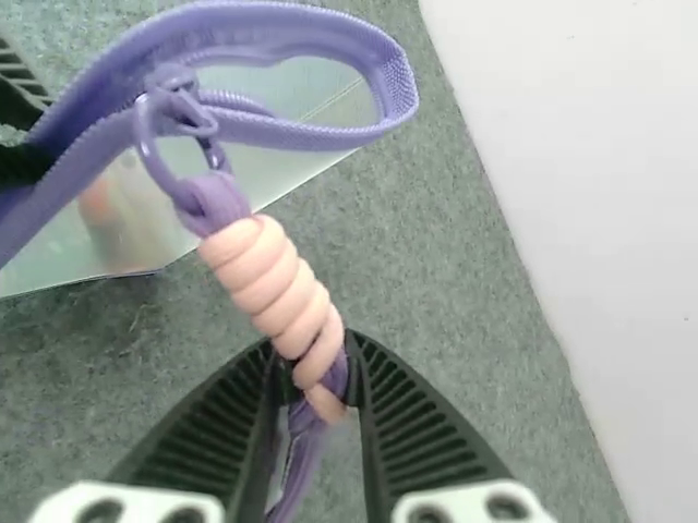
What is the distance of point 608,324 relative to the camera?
0.49 metres

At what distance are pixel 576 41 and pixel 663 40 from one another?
0.07 metres

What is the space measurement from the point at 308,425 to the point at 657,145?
1.335 feet

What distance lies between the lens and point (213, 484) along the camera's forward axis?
0.253 ft

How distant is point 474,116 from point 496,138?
34mm

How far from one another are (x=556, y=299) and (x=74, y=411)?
1.450ft

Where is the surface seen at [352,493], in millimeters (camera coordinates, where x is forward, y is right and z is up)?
(360, -5, -169)

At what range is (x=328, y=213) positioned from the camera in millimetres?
400

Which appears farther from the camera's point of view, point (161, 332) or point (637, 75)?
point (637, 75)

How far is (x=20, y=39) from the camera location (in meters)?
0.30

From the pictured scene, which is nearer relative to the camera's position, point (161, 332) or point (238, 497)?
point (238, 497)

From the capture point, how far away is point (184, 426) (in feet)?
0.28

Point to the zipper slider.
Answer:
[165, 109]

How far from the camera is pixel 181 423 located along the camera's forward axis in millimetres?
86

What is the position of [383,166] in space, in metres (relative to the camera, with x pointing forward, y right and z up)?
(0.445, 0.021, 0.087)

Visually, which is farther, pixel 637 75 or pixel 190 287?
pixel 637 75

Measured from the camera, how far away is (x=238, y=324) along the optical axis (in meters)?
0.34

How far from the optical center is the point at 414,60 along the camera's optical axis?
0.50 metres
